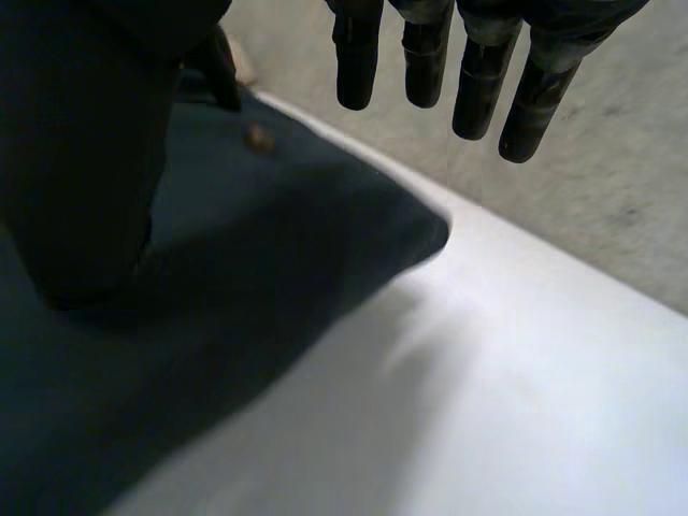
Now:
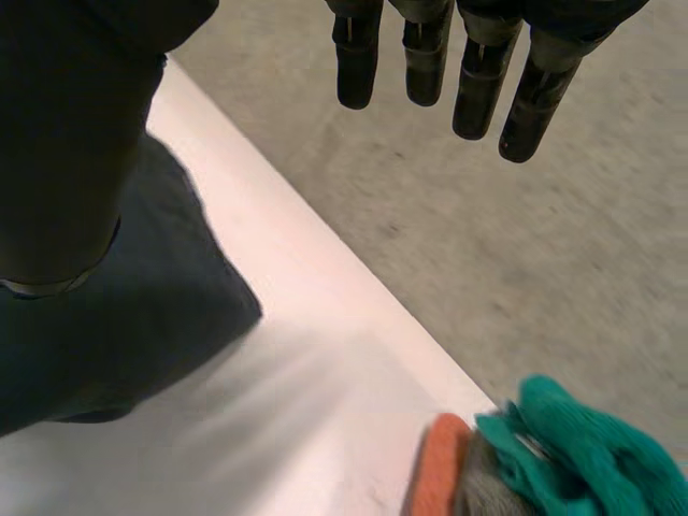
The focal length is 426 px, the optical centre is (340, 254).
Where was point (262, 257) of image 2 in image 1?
[519, 316]
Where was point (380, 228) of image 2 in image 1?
[609, 217]
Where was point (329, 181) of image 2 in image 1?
[515, 176]
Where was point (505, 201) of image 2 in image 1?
out of view
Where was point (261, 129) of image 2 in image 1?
[406, 140]
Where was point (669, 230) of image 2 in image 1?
out of view
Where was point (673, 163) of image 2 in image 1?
out of view
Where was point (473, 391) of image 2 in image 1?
out of view
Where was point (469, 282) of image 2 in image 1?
out of view
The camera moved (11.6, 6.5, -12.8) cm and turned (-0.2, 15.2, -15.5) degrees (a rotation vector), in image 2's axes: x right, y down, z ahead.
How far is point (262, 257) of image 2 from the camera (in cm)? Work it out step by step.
In image 1: (519, 316)
Lens distortion: small
With the camera's turn undone = (519, 316) rotated by (0.2, -15.2, 15.5) degrees = (377, 339)
Parallax in x = 377 - 262 = 115 px
Pixels from centre = 377 - 340 = 37 px
Depth = (focal length · move right - pixels from centre · move ahead) / parallax = (426 · 11.6 - 37 · (-12.8)) / 115 = (4941.6 - (-473.6)) / 115 = 5415.2 / 115 = 47.1 cm
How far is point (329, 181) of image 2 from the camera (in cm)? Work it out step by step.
In image 1: (515, 176)
Lens distortion: small
With the camera's turn undone = (515, 176) rotated by (0.2, -15.2, 15.5) degrees = (408, 212)
Parallax in x = 408 - 329 = 79 px
Pixels from centre = 408 - 340 = 68 px
Depth = (focal length · move right - pixels from centre · move ahead) / parallax = (426 · 11.6 - 68 · (-12.8)) / 79 = (4941.6 - (-870.4)) / 79 = 5812 / 79 = 73.6 cm
